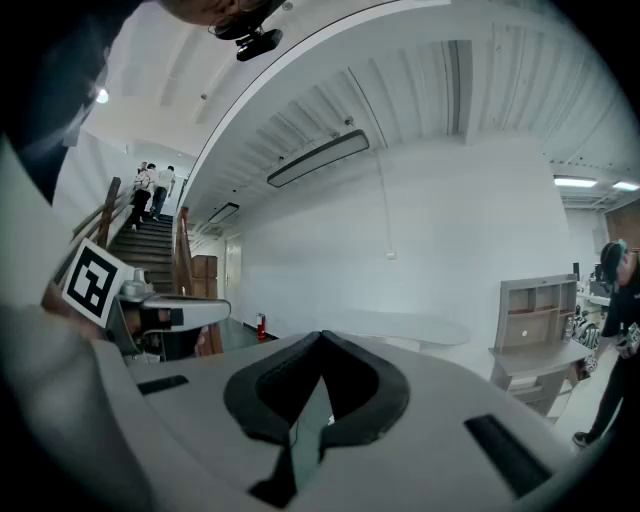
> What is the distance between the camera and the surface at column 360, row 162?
About 1717mm.
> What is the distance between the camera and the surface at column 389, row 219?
About 1476mm.
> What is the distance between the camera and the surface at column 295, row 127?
About 1305mm.
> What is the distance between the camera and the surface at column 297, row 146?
About 1605mm.
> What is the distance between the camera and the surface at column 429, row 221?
About 1245mm.
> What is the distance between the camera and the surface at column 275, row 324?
About 2340mm.
